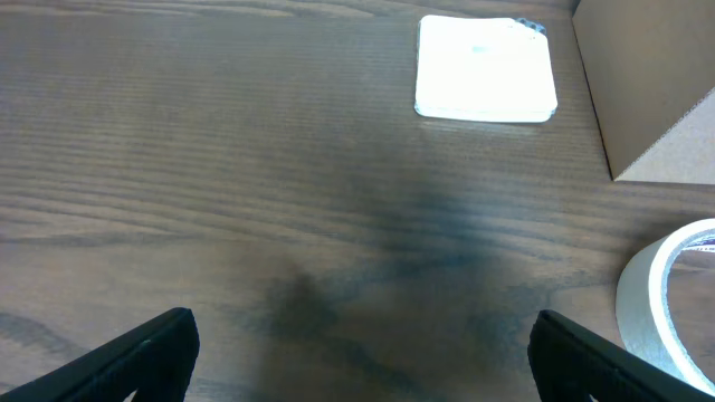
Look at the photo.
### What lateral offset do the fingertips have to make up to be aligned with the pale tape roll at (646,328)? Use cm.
right by 11.5 centimetres

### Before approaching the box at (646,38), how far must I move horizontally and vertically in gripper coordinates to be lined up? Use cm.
right by 14.0 centimetres; up by 6.7 centimetres

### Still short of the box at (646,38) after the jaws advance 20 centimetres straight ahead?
no

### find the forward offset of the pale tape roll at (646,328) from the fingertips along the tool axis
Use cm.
3.6 centimetres

